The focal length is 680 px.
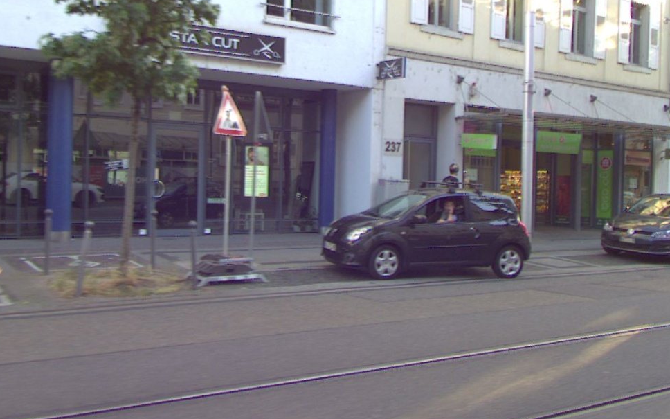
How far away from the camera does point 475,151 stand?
807 inches

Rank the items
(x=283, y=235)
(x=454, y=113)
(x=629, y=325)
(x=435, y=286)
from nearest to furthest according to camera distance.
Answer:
1. (x=629, y=325)
2. (x=435, y=286)
3. (x=283, y=235)
4. (x=454, y=113)

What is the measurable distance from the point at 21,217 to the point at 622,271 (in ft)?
37.7

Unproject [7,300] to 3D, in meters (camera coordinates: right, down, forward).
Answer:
(-3.96, 1.06, 7.92)

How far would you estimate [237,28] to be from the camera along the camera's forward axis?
14613mm

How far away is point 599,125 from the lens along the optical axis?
22300 millimetres

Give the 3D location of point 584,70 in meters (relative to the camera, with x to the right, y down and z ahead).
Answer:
(7.79, -4.23, 22.22)

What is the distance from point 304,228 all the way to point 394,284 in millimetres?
7251

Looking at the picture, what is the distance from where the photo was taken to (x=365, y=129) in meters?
17.1

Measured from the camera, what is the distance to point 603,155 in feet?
77.6

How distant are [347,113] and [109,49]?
992 centimetres

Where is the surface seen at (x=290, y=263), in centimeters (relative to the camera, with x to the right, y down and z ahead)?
(-80, 90, 1190)

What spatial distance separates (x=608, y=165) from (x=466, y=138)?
759cm

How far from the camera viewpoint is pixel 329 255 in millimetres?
11642

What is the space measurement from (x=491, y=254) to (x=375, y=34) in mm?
7113

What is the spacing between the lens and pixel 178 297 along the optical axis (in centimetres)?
855

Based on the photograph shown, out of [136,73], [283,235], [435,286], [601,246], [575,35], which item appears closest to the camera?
[136,73]

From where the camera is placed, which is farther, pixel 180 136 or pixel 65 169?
pixel 180 136

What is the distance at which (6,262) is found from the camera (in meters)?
10.3

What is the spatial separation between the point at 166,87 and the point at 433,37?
1081 centimetres

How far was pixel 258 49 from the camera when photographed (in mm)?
14887

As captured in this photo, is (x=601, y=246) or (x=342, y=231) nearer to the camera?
(x=342, y=231)

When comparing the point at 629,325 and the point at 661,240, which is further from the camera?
the point at 661,240
